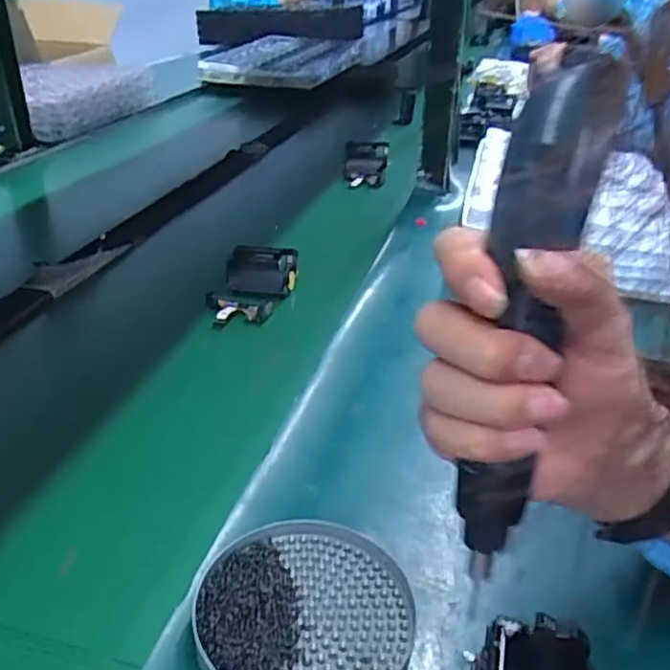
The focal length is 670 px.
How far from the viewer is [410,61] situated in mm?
1981

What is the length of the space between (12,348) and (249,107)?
3.362 ft

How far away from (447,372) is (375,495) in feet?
0.674

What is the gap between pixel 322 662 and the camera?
325mm

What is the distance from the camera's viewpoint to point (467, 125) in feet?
3.926

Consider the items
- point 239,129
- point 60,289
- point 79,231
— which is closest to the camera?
point 60,289

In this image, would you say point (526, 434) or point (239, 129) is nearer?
point (526, 434)

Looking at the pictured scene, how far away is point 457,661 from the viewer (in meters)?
0.345

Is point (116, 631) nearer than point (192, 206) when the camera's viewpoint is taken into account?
Yes

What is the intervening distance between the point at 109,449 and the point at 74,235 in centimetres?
90.3

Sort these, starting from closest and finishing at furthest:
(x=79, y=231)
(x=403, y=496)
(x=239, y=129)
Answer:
(x=403, y=496), (x=79, y=231), (x=239, y=129)

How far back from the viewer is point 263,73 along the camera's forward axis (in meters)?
1.531

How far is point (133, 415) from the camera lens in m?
0.555

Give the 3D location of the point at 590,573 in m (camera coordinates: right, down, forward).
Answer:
(0.152, 0.142, 0.395)

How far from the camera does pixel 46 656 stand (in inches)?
13.46

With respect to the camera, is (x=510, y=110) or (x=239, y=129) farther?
(x=239, y=129)

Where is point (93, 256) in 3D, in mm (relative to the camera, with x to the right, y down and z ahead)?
(-273, -88, 761)

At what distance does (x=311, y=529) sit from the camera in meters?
0.392

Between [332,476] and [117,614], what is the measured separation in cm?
15.6

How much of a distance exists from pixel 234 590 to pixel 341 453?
0.478ft

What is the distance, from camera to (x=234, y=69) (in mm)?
1587

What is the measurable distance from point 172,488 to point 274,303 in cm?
23.4

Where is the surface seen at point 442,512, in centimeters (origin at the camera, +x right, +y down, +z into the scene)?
(7.0, 11.6, 43.5)
